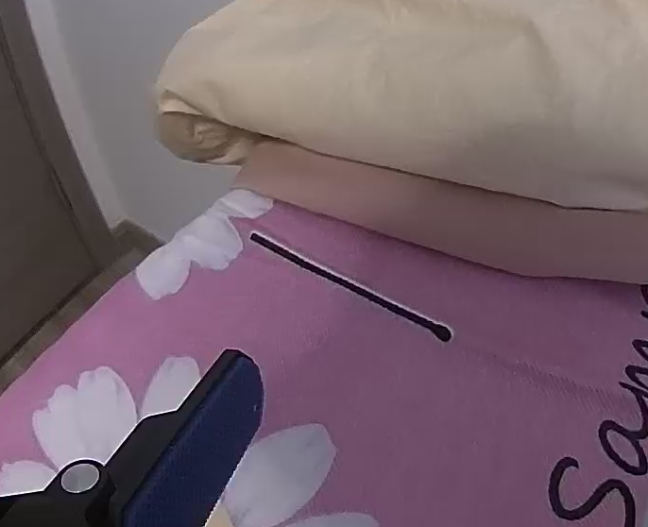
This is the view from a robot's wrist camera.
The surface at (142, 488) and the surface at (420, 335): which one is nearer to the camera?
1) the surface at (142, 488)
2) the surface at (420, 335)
1)
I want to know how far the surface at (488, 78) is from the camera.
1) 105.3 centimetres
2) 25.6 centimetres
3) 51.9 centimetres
2)
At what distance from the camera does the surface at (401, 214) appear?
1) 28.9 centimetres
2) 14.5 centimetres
1)
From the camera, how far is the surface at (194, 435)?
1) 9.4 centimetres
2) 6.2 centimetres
1)
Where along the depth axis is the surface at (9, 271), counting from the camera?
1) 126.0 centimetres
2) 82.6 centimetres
1)
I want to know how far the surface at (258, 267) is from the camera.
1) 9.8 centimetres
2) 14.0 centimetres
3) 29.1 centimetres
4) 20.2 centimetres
3)
